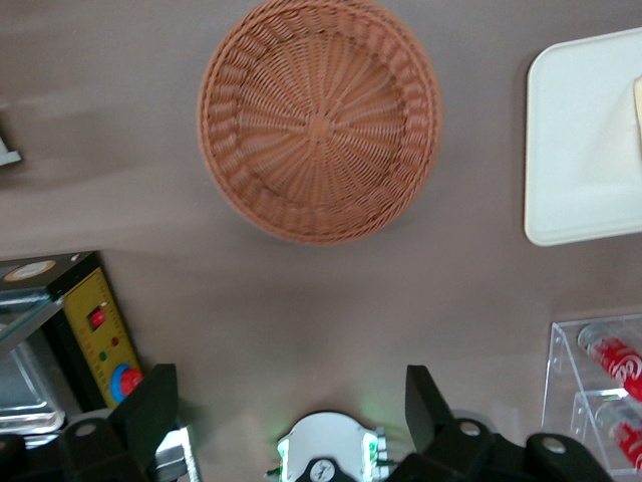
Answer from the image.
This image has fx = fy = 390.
**Question:** Horizontal and vertical move so the jaws point at the basket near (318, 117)? Roughly is fine.
**Answer:** 1 cm to the right and 16 cm up

**Question:** how far do the fingers have to go forward to get to the basket
Roughly is fine.
**Answer:** 37 cm

